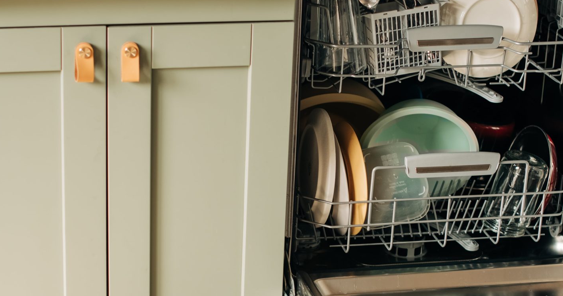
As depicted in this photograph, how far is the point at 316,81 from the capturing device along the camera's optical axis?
172cm

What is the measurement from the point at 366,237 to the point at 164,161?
0.49 m

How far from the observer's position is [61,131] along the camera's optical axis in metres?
1.48

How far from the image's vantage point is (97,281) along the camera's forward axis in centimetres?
157

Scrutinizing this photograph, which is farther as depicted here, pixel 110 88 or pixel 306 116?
pixel 306 116

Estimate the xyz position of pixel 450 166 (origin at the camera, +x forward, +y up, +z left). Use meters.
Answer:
(1.63, -0.03, -0.30)

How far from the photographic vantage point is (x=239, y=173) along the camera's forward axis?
1.57m

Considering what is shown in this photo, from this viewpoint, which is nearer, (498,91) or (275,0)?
(275,0)

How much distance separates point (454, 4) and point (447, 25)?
0.10 m

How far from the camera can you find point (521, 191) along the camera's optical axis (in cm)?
182

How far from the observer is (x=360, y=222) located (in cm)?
174

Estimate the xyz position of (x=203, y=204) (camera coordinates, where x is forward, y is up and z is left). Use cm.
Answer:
(157, -10, 13)

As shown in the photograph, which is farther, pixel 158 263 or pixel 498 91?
pixel 498 91

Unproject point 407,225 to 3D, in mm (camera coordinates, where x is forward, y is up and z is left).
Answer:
(1859, -159, -257)

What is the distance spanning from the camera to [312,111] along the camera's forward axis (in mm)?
1727

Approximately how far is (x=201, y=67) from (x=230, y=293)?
1.39 feet

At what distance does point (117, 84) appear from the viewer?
1.47 meters

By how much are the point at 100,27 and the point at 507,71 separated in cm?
87

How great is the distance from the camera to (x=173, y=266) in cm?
160

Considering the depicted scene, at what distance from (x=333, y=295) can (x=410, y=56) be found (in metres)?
0.46

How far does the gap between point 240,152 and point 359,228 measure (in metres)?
0.35
